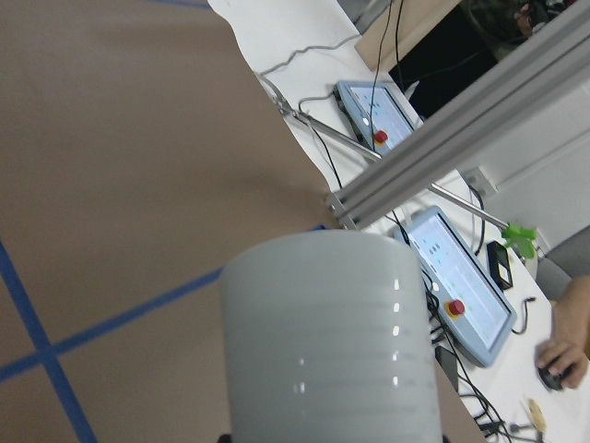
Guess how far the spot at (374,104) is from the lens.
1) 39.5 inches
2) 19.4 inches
1
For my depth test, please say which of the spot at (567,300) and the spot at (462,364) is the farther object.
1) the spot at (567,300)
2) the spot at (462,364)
1
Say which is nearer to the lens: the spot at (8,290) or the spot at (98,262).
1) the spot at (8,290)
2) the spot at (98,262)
1
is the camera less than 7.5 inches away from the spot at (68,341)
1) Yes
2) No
2
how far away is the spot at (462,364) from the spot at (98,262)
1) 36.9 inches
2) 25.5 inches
2
